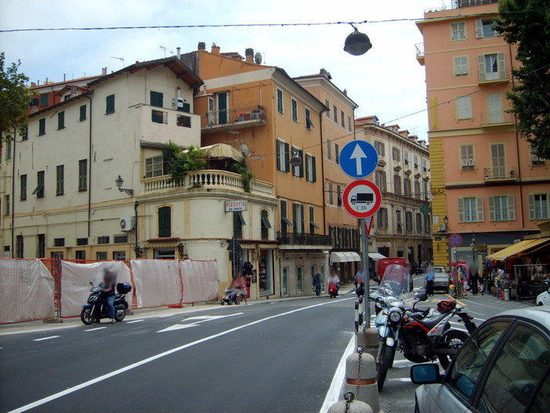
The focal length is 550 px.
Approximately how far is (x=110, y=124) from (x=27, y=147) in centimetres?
994

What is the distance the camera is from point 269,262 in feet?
119

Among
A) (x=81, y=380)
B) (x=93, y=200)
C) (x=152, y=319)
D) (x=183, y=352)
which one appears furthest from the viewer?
(x=93, y=200)

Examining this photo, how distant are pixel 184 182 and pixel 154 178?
185 cm

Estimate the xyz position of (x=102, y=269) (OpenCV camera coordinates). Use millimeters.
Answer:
(-5912, 2172, 18953)

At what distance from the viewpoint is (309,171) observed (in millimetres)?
43344

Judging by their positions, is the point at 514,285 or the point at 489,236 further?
the point at 489,236

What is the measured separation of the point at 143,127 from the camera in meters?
31.9

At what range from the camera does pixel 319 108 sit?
4628 centimetres

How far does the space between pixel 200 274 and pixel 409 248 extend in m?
47.2

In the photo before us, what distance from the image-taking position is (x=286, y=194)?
39.1 meters

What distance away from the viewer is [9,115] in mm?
18797

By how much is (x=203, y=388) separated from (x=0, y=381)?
119 inches

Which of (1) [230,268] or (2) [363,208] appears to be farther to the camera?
(1) [230,268]

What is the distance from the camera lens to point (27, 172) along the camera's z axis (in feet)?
129

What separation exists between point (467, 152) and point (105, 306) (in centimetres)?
3084

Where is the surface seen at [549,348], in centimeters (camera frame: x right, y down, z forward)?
(119, 61, 239)

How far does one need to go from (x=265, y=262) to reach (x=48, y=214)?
14966 millimetres

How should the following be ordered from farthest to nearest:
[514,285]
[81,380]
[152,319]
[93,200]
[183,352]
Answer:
1. [93,200]
2. [514,285]
3. [152,319]
4. [183,352]
5. [81,380]

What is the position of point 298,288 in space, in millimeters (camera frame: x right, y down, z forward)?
(1690, 6016, 40500)

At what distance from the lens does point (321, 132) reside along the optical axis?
46.6m

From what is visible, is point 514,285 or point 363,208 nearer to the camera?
point 363,208

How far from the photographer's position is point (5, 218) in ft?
134
